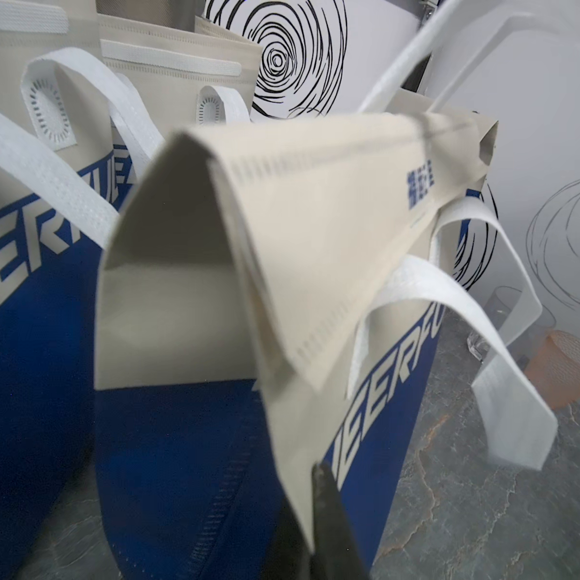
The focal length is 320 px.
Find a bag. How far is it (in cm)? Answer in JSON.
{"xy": [274, 218], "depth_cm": 4.5}
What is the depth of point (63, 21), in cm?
16.0
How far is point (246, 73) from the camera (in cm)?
29.2
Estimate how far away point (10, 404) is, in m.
0.15
